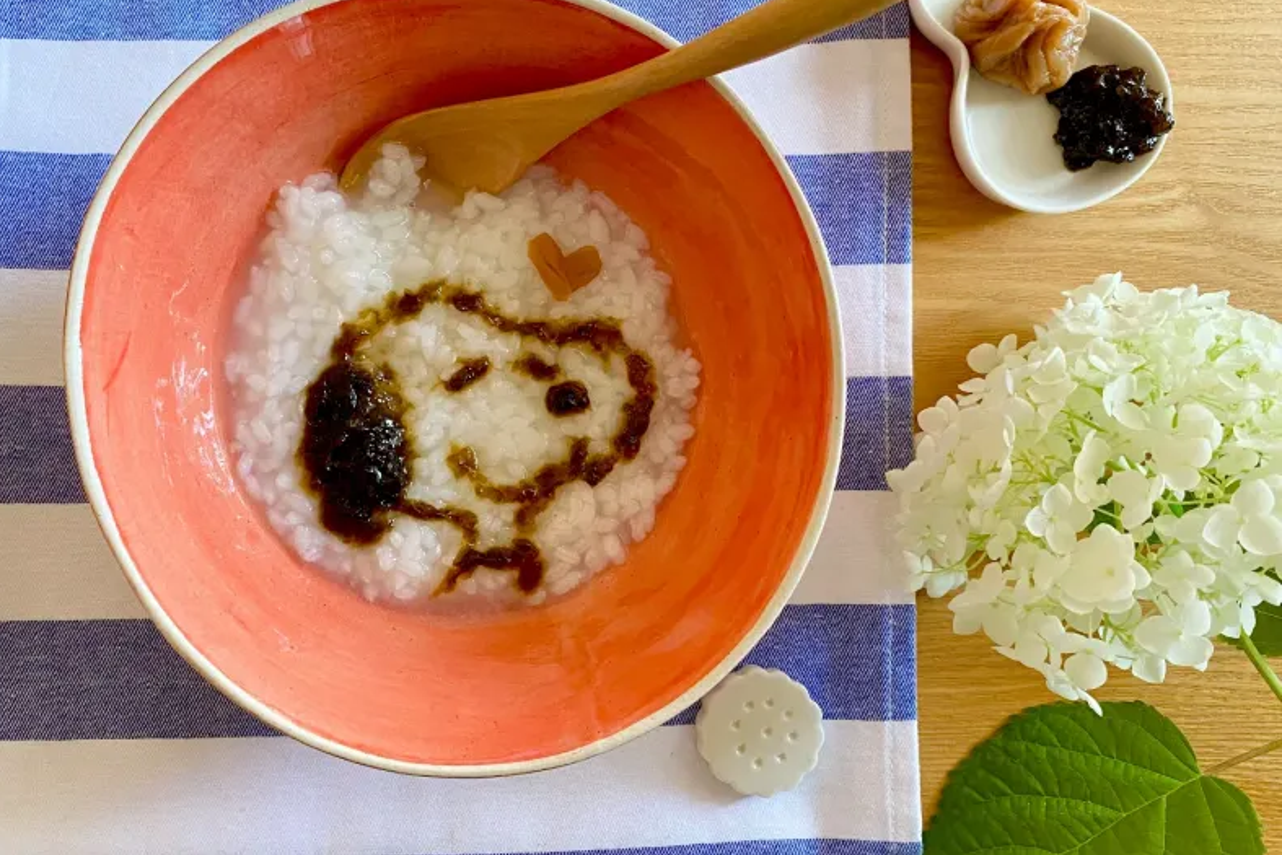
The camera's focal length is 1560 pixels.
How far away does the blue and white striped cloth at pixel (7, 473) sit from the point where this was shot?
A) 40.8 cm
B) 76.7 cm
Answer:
A
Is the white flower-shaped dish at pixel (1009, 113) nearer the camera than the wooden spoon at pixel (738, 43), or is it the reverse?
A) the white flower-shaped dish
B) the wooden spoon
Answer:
B
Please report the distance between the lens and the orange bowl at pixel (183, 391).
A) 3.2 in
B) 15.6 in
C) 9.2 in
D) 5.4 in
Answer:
B
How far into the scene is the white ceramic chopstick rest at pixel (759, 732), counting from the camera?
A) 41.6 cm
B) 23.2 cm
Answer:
A
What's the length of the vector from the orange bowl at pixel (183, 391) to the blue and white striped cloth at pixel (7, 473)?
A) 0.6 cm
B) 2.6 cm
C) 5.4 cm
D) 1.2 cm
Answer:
C
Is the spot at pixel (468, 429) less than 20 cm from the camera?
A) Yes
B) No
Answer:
B
